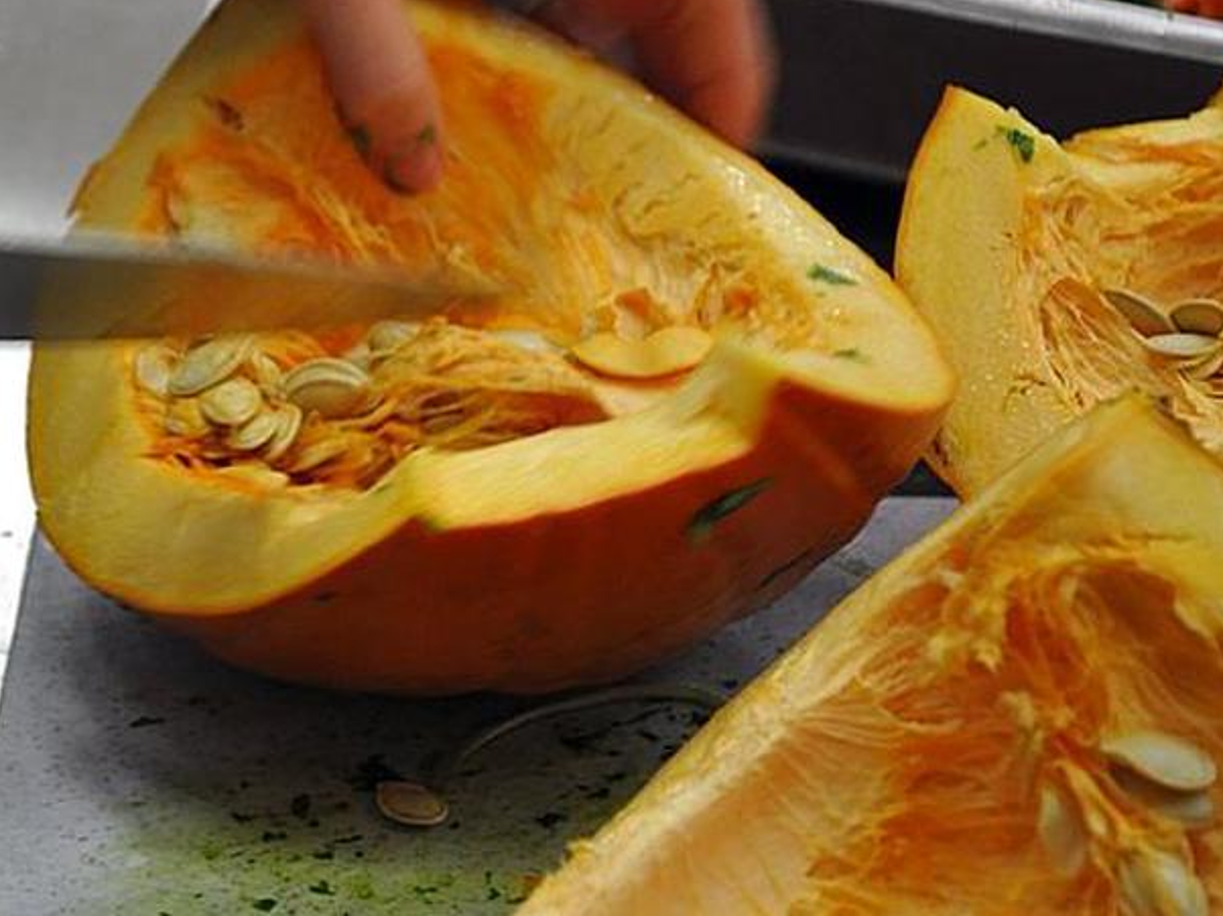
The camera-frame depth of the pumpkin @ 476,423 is eighty-nine centimetres.
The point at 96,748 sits ninety centimetres from the camera.
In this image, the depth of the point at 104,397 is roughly ninety centimetres.
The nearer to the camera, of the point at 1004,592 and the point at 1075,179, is the point at 1004,592.
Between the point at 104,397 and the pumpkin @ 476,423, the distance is nine centimetres.
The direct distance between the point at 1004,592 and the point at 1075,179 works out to eighteen centimetres.
